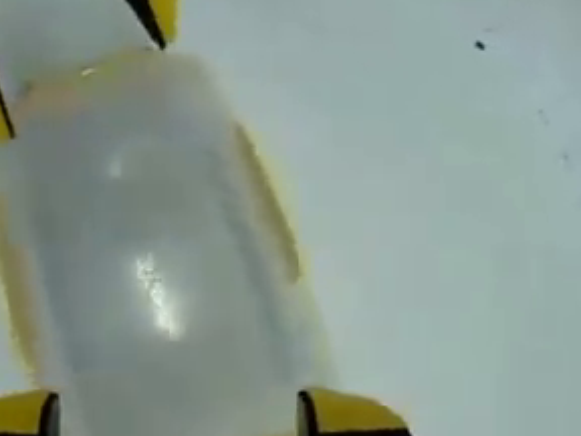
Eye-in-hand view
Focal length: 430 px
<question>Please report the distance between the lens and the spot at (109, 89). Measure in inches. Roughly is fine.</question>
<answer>roughly 10 in</answer>
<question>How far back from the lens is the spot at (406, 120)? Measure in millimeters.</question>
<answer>roughly 289 mm</answer>
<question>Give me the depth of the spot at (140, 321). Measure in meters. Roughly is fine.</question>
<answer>roughly 0.21 m</answer>
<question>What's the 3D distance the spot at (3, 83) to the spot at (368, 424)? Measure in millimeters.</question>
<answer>roughly 285 mm</answer>
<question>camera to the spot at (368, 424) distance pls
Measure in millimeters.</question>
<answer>roughly 90 mm</answer>
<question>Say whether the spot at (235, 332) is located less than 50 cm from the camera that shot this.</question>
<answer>yep</answer>
